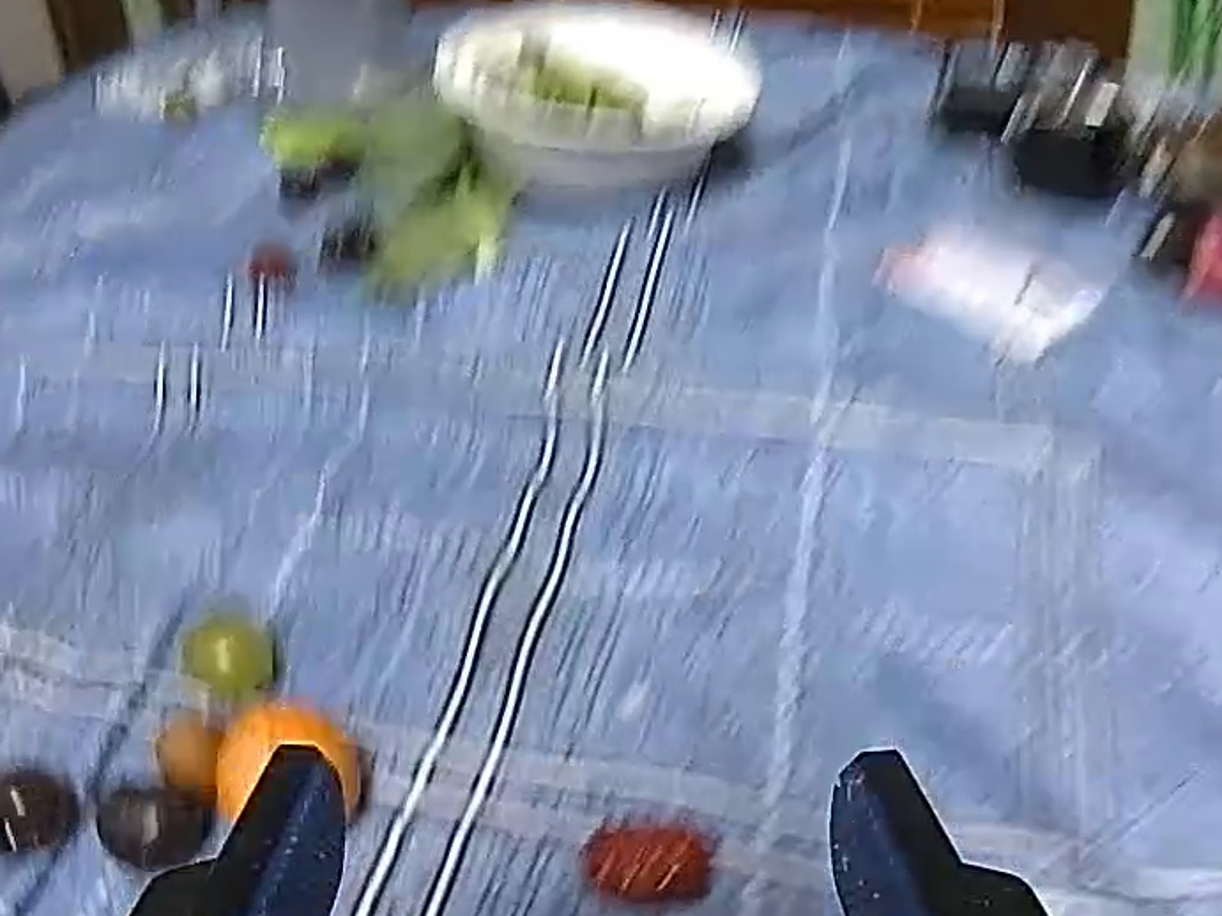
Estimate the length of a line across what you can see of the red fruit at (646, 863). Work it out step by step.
Actual span: about 3.0 cm
Edges: (580, 863), (715, 863)
Span in the image = 715 - 580 = 135 px
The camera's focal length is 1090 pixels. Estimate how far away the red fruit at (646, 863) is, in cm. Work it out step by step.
Distance from the camera = focal length * actual span / span in the image = 1090 * 3.0 / 135 = 24.2 cm
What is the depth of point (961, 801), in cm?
24.6
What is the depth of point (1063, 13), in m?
1.015
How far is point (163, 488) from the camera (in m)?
0.361
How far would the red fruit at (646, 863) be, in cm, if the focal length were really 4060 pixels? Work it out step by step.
Distance from the camera = focal length * actual span / span in the image = 4060 * 3.0 / 135 = 90.2 cm
